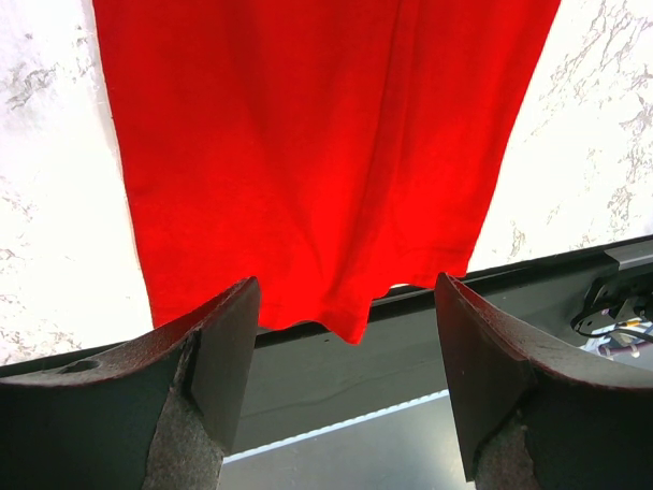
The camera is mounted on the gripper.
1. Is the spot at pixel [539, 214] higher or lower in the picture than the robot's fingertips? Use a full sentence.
In the picture, the spot at pixel [539, 214] appears higher than the robot's fingertips.
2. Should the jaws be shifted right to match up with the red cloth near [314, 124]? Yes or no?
no
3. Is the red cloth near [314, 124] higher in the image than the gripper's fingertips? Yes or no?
Yes.
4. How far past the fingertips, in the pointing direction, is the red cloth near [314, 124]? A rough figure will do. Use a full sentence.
Looking down the gripper's axis, the fingertips are behind the red cloth near [314, 124] by 4 in.
